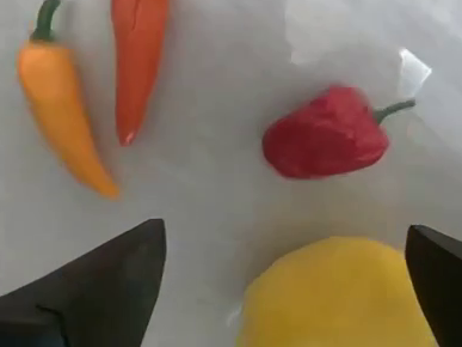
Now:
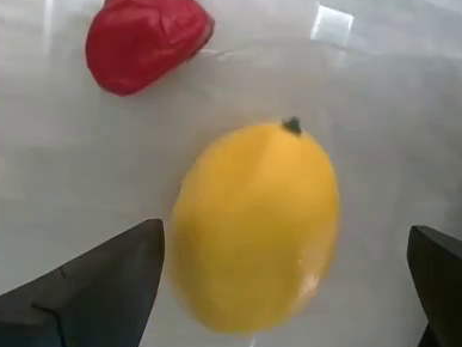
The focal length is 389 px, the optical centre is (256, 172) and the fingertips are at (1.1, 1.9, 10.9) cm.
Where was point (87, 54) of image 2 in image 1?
[269, 135]
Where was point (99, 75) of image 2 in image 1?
[274, 156]
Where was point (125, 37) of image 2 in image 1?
[317, 140]
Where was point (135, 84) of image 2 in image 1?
[300, 173]
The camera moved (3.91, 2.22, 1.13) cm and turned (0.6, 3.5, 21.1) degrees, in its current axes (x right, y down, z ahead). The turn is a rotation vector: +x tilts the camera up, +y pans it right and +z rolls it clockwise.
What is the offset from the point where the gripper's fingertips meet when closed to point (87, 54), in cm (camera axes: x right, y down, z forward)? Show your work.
Same point in image 1: (269, 135)
Lens distortion: small
Without the rotation = (269, 135) rotated by (-0.6, -3.5, -21.1) degrees = (232, 141)
Parallax in x = 232 − 87 = 145 px
Pixels from centre = 232 − 256 = -24 px
Depth = (focal length × move right − pixels from centre × move ahead) ÷ parallax = (389 × 3.91 − (-24) × 1.13) ÷ 145 = (1520.99 − (-27.12)) ÷ 145 = 1548.11 ÷ 145 = 10.7 cm
Right of the camera = (x − centre x) × depth ÷ focal length = (87 − 256) × 10.7 ÷ 389 = -4.6 cm
Down from the camera = (y − centre y) × depth ÷ focal length = (54 − 172) × 10.7 ÷ 389 = -3.2 cm
Offset = (right, down, depth) − fingertips = (-4.6, -3.2, 10.7) − (1.1, 1.9, 10.9) = (-5.7, -5.1, -0.2) cm
Would the fingertips close on that exact spot? no
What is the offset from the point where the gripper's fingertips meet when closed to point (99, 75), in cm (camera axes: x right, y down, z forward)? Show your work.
Same point in image 1: (274, 156)
Lens distortion: small
Without the rotation = (274, 156) rotated by (-0.6, -3.5, -21.1) degrees = (245, 159)
Parallax in x = 245 − 99 = 146 px
Pixels from centre = 245 − 256 = -11 px
Depth = (focal length × move right − pixels from centre × move ahead) ÷ parallax = (389 × 3.91 − (-11) × 1.13) ÷ 146 = (1520.99 − (-12.43)) ÷ 146 = 1533.42 ÷ 146 = 10.5 cm
Right of the camera = (x − centre x) × depth ÷ focal length = (99 − 256) × 10.5 ÷ 389 = -4.2 cm
Down from the camera = (y − centre y) × depth ÷ focal length = (75 − 172) × 10.5 ÷ 389 = -2.6 cm
Offset = (right, down, depth) − fingertips = (-4.2, -2.6, 10.5) − (1.1, 1.9, 10.9) = (-5.3, -4.5, -0.4) cm
Would the fingertips close on that exact spot? no
